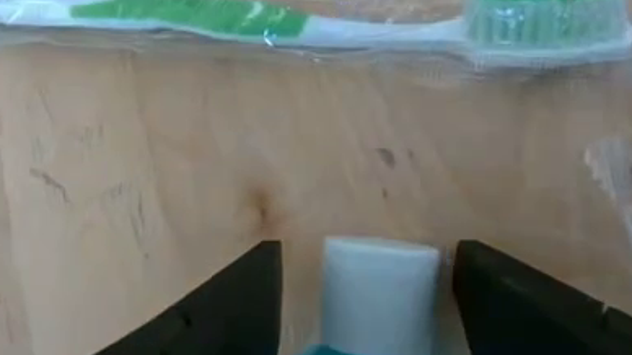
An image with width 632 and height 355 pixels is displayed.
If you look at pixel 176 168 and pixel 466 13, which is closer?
pixel 466 13

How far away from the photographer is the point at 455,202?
0.105 meters

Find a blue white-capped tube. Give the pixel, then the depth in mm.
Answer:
(368, 347), 93 mm

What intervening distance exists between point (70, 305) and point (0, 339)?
2.4 cm

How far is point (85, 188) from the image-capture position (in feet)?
0.430

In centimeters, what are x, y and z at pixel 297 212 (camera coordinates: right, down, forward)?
(-0.4, 0.8, 11.5)

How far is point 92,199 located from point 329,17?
7.2cm

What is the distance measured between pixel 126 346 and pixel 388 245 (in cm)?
5.1

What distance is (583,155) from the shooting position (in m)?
0.099

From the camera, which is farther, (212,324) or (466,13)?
(466,13)

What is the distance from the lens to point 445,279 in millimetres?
105

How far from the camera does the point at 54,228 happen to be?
0.133 m

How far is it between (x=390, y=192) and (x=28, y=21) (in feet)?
0.325

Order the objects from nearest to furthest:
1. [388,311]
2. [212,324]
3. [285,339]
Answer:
[212,324], [388,311], [285,339]

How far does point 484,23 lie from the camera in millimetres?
101

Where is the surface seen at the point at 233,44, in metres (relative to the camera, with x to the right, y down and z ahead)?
(-0.019, -0.030, 0.120)

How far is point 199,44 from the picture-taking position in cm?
12.3

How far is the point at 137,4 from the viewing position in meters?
0.122
